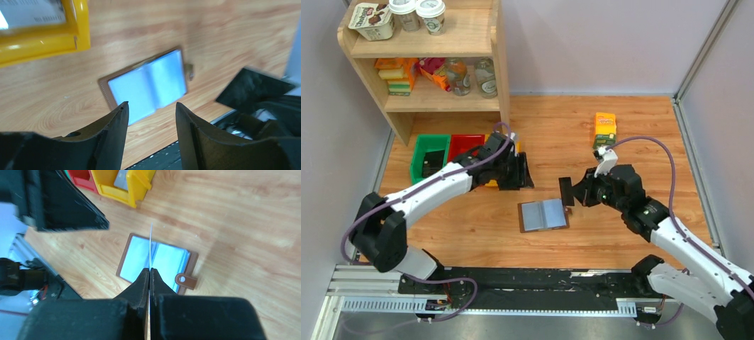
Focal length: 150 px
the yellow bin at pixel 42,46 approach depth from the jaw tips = 4.3 centimetres
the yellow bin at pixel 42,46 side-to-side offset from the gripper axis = left: 10.6 centimetres
